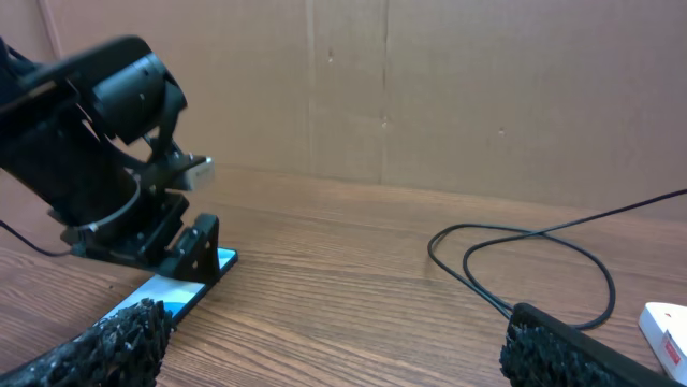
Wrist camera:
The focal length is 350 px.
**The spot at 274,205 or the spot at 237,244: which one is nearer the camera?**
spot at 237,244

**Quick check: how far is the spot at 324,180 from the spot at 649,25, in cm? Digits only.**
52.4

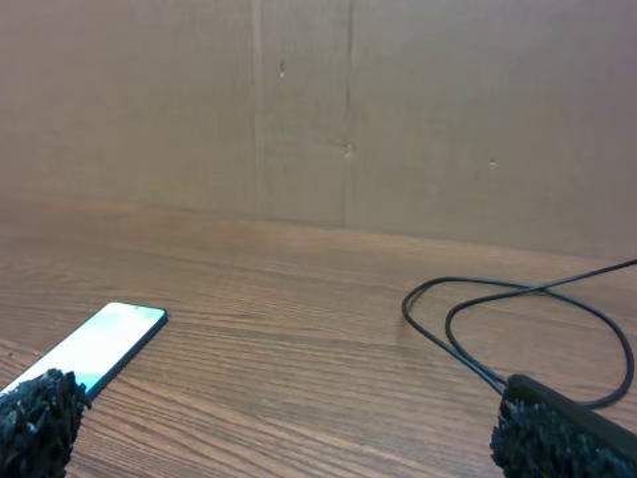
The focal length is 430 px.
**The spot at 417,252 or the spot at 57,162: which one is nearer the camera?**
spot at 417,252

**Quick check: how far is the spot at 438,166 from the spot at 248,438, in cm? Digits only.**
42.5

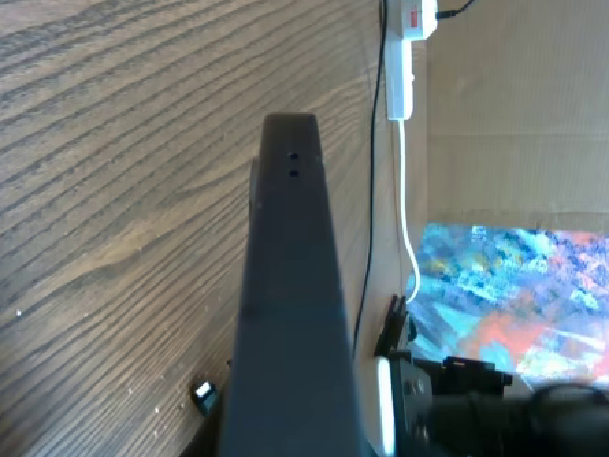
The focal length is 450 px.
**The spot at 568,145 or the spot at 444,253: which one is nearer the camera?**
spot at 568,145

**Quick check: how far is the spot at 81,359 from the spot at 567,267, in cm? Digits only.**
110.4

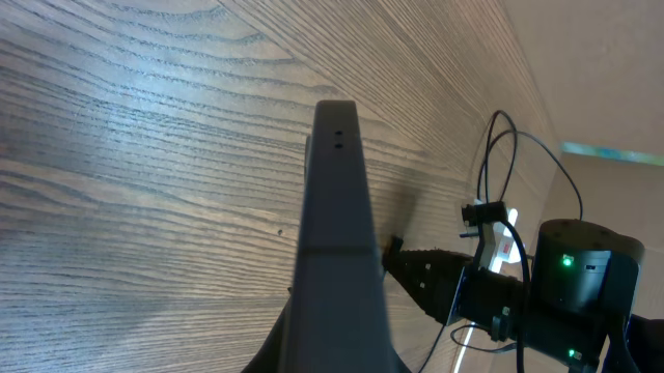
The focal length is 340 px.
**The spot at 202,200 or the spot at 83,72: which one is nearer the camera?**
spot at 83,72

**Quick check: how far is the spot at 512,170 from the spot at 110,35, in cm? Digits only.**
71.2

